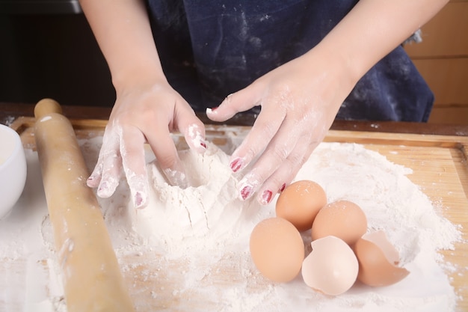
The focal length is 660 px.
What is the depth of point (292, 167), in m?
0.624
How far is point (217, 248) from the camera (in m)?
0.603
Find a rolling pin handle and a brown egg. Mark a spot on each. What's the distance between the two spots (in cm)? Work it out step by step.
Rolling pin handle: pixel (46, 108), depth ≈ 71.6 cm
Brown egg: pixel (276, 249), depth ≈ 55.1 cm
Difference in the image plane ≈ 27.1 cm
Depth difference = 71.6 - 55.1 = 16.5 cm
Straight-line distance = √(difference in the image plane² + depth difference²) = √(27.1² + 16.5²) = 31.7 cm
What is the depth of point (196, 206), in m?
0.598
